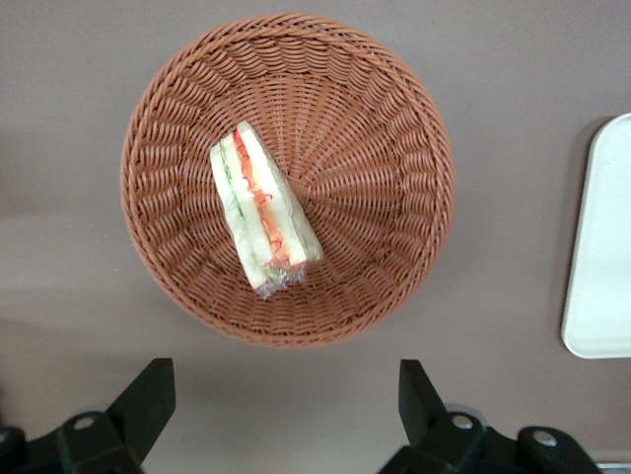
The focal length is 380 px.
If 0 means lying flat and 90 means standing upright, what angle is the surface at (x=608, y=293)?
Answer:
0°.
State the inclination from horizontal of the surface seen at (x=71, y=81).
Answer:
0°.
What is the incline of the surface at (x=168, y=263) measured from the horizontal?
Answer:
61°.
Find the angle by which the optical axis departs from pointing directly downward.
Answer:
15°.
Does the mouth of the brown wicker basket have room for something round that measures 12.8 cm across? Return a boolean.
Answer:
True
